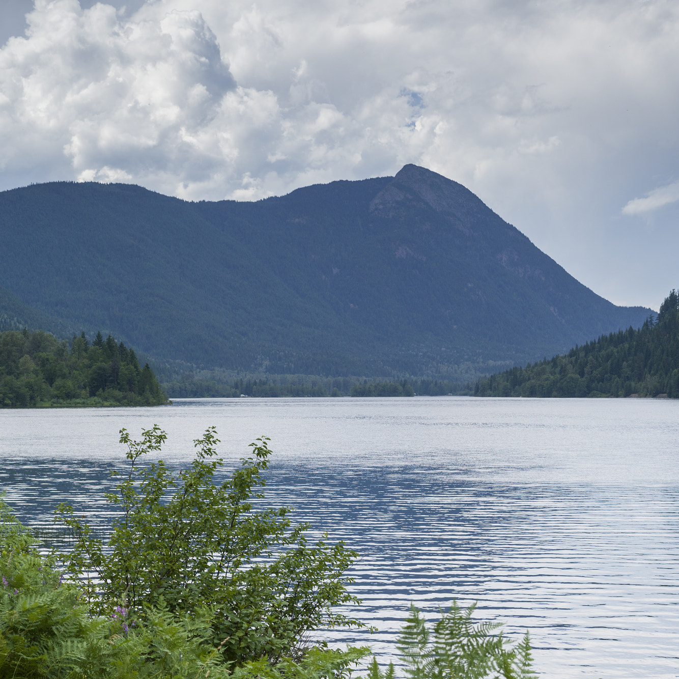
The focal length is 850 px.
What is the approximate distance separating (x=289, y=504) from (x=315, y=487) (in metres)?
9.09

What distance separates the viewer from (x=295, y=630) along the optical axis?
12.2 m

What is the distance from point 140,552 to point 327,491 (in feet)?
124

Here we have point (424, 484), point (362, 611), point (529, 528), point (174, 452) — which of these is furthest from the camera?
point (174, 452)

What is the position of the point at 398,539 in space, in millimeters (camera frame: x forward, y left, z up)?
(34031, -2406, -8149)

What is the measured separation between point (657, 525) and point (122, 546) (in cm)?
3045

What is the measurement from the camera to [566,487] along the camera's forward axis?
166ft

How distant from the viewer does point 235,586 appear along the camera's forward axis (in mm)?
12028

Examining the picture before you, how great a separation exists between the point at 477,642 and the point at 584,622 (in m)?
18.5

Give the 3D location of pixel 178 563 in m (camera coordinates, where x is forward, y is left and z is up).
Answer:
(12.47, 2.38, -3.33)

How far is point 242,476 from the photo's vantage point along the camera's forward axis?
1328 centimetres

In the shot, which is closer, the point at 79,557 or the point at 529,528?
the point at 79,557

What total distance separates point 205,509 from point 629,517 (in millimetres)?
30885

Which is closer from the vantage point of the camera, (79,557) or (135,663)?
(135,663)

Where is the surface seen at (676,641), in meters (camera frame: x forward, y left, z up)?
(19.45, -7.87, -7.08)

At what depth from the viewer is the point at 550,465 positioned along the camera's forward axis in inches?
2522

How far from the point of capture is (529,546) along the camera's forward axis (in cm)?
3185

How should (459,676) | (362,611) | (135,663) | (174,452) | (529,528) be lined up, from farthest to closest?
(174,452)
(529,528)
(362,611)
(135,663)
(459,676)

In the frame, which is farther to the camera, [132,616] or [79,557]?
[79,557]

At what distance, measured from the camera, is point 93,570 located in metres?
24.3

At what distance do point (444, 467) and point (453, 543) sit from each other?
32.2m

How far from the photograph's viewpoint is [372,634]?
1948 cm

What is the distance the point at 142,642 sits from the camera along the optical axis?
6604mm
